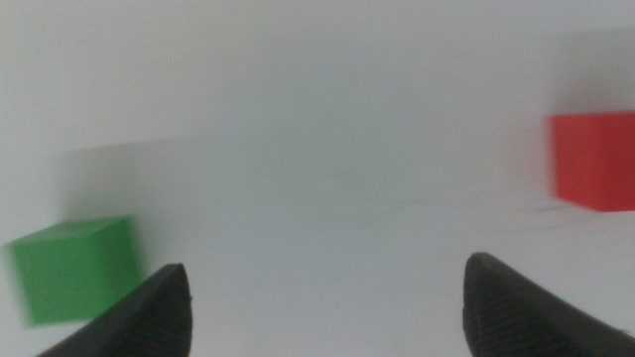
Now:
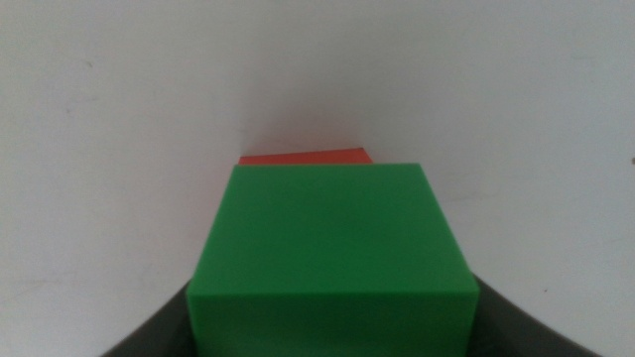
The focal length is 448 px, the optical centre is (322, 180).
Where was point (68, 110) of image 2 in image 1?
[452, 83]
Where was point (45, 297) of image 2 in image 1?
[415, 209]
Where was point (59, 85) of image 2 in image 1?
[449, 68]
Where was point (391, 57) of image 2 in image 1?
out of view
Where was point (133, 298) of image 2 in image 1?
[474, 213]
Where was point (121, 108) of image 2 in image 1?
[485, 81]
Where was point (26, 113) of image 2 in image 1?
[426, 85]
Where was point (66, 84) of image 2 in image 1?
[454, 67]
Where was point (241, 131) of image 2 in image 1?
[561, 95]
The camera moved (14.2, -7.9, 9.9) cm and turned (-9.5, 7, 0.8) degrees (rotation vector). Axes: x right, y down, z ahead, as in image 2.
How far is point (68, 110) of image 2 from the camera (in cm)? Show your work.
In image 1: (452, 83)
Lens distortion: small
With the camera's turn undone = (452, 83) rotated by (9.5, -7, -0.8) degrees = (397, 4)
Disparity in x = 397 - 68 = 329 px
Pixels from centre = 397 - 322 = 75 px
Depth = (focal length * move right - pixels from centre * move ahead) / disparity = (448 * 14.2 - 75 * 9.9) / 329 = (6361.6 - 742.5) / 329 = 5619.1 / 329 = 17.1 cm
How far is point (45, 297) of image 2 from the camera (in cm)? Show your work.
In image 1: (415, 209)
Lens distortion: small
With the camera's turn undone = (415, 209) rotated by (9.5, -7, -0.8) degrees = (359, 134)
Disparity in x = 359 - 45 = 314 px
Pixels from centre = 359 - 322 = 37 px
Depth = (focal length * move right - pixels from centre * move ahead) / disparity = (448 * 14.2 - 37 * 9.9) / 314 = (6361.6 - 366.3) / 314 = 5995.3 / 314 = 19.1 cm
